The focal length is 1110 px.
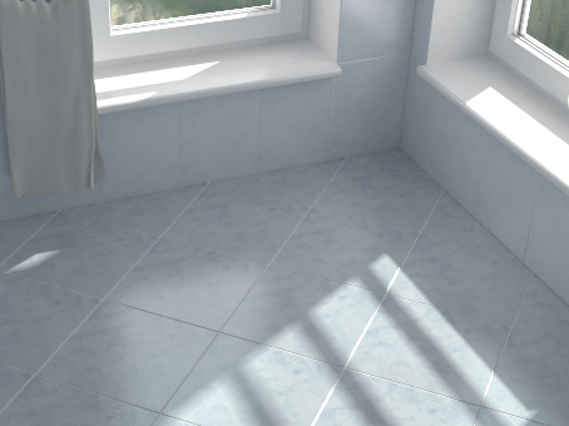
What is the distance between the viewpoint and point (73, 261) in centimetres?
303

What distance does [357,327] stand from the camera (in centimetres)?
283

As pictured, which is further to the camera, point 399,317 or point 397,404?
point 399,317

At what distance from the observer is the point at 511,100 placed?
10.5 ft

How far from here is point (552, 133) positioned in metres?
3.05

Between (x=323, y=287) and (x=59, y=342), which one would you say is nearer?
(x=59, y=342)

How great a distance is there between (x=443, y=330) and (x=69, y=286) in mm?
983

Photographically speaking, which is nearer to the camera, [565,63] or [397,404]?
[397,404]

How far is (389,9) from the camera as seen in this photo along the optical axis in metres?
3.37

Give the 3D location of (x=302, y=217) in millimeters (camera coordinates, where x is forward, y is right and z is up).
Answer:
(3271, 52, -14)

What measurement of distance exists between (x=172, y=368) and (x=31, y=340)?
0.37 m

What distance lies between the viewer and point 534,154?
295 centimetres

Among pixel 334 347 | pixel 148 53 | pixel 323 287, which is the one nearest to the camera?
pixel 334 347

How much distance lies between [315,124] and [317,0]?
38 cm

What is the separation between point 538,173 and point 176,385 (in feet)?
3.66

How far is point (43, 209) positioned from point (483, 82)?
52.9 inches

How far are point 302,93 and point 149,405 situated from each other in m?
1.23

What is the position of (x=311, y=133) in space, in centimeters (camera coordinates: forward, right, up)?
(348, 8, 25)

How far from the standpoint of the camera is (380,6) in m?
3.35

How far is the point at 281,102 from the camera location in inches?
133

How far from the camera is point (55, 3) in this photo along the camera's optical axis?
9.41ft

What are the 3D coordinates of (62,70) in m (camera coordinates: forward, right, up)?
(2.95, -0.59, 0.38)

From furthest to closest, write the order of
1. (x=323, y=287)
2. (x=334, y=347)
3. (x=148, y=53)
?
1. (x=148, y=53)
2. (x=323, y=287)
3. (x=334, y=347)
